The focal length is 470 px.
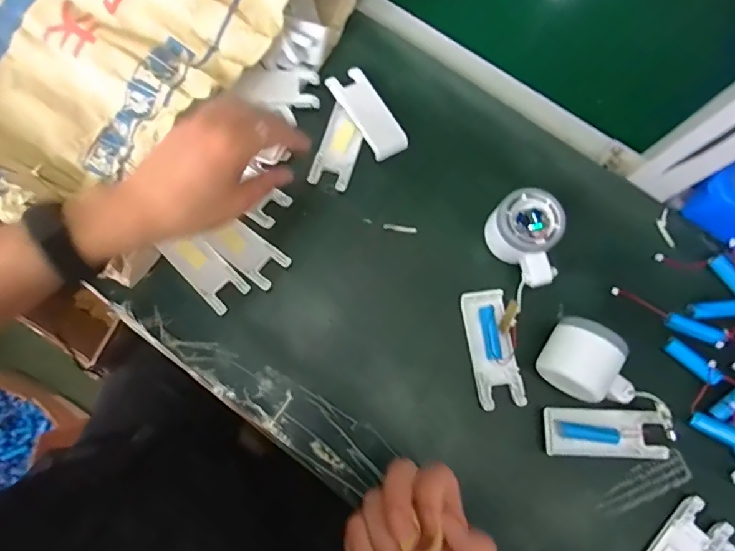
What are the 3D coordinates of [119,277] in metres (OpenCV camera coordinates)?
(-0.227, 0.001, 0.416)

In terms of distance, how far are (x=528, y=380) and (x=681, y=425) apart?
0.141 m

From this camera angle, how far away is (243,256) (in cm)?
44.7

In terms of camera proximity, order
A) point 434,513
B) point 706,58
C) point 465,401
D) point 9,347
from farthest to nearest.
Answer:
point 9,347 → point 706,58 → point 465,401 → point 434,513

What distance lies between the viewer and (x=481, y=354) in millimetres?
446

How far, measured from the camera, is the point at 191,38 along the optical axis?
0.464 m

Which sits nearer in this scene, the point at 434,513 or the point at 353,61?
the point at 434,513

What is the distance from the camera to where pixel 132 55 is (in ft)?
1.473

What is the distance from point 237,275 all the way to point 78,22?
0.299m

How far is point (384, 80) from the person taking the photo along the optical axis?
1.691 ft

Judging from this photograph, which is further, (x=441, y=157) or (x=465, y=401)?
(x=441, y=157)

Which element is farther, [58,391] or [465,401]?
[58,391]

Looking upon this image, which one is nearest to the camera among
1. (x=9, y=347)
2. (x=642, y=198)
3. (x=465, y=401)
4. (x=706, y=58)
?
(x=465, y=401)

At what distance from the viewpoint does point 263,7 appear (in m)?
0.448

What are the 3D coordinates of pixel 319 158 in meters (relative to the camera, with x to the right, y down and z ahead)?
(-0.050, -0.120, 0.477)

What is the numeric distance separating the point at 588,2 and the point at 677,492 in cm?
58.3

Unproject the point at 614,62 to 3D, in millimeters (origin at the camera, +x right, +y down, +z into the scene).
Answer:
(329, -285, 652)

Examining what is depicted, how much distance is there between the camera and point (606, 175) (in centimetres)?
49.7

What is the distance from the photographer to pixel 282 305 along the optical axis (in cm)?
46.5

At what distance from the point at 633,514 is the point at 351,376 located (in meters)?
0.271

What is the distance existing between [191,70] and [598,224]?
0.434 meters

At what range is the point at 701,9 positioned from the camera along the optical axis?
23.66 inches

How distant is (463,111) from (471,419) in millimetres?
315
